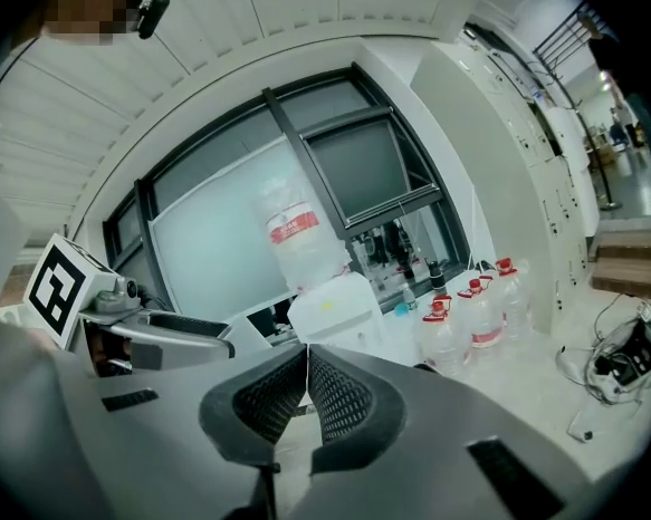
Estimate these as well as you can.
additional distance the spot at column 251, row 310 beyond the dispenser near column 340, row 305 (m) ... 0.7
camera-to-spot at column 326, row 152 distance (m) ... 1.2
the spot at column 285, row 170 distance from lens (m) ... 1.2
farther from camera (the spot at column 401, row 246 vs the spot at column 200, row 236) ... spot at column 401, row 246
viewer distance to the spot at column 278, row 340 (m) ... 1.4
